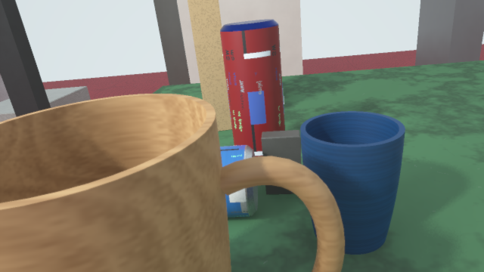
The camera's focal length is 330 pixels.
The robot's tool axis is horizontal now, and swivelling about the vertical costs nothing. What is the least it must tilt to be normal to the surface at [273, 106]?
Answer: 0°
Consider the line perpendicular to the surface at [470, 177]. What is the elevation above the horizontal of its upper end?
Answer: 90°
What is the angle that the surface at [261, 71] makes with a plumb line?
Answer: 0°
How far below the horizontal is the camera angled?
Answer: 21°
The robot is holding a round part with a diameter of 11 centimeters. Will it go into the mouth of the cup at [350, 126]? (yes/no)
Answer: no
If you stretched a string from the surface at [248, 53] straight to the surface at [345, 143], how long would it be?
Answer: 11 centimeters
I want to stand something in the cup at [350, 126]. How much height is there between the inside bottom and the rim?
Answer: 7 centimeters
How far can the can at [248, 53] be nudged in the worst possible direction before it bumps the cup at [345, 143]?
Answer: 8 centimeters
